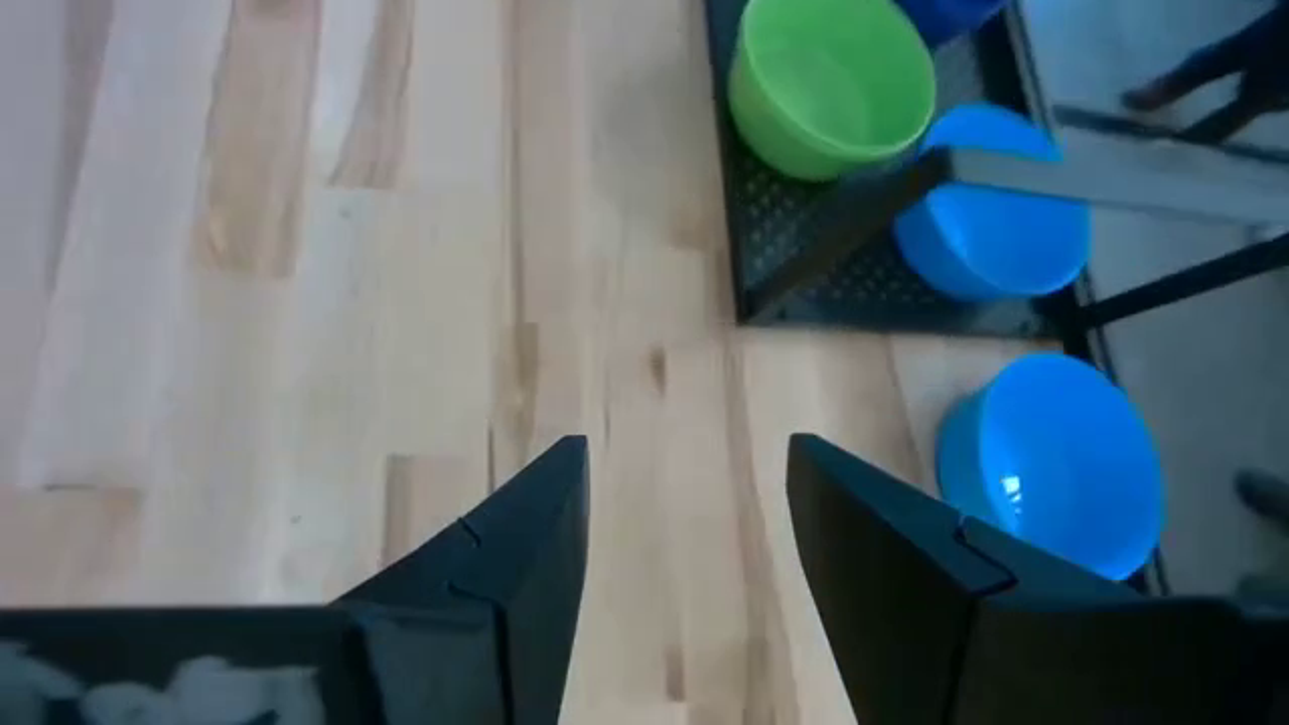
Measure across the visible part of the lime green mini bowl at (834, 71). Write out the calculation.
Real span ~ 11.7 cm
Opposite edges: (730, 90), (933, 90)
Apparent span = 933 - 730 = 203 px
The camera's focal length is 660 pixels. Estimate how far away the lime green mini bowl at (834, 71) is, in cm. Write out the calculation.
Depth = focal length * real span / apparent span = 660 * 11.7 / 203 = 38.0 cm
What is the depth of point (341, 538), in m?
0.269
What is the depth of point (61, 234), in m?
0.271
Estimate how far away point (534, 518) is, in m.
0.075
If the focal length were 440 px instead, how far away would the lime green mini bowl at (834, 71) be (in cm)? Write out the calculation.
Depth = focal length * real span / apparent span = 440 * 11.7 / 203 = 25.4 cm
